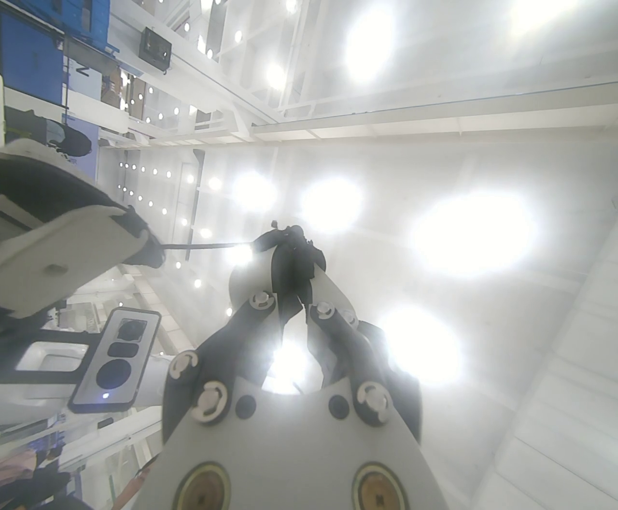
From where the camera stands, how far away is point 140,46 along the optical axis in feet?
15.086

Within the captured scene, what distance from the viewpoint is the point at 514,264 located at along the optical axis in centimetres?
299.7

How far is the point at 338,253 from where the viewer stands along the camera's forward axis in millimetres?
4869

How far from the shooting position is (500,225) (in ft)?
10.216

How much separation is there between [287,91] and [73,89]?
4.716m

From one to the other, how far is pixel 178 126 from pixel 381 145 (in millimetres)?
5821

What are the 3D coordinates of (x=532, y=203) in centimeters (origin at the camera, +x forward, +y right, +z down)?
(291.0, 317.9, -67.6)

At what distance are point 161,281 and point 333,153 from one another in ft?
22.350

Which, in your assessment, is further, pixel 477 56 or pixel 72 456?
pixel 72 456

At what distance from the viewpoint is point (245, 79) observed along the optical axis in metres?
5.816

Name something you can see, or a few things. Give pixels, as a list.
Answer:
- strap [212,245]

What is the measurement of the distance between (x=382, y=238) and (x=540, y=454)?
343.1 centimetres

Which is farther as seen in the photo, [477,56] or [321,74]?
[321,74]

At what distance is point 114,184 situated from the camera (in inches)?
263.54

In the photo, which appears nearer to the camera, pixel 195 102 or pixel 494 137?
pixel 494 137

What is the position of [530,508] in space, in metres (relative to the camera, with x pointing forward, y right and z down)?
(2.673, 2.900, 3.171)

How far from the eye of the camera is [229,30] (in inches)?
212.96

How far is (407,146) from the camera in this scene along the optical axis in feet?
13.234
